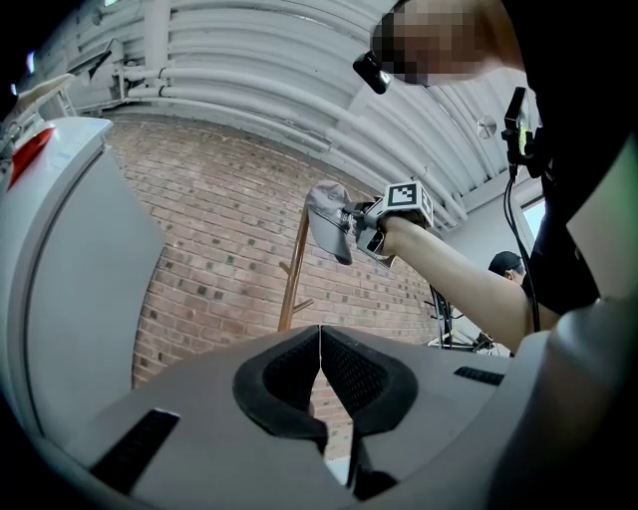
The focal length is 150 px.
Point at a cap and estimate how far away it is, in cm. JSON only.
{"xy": [326, 200], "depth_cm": 37.4}
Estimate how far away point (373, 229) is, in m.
0.28
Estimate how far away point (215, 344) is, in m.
0.52
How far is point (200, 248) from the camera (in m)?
0.62
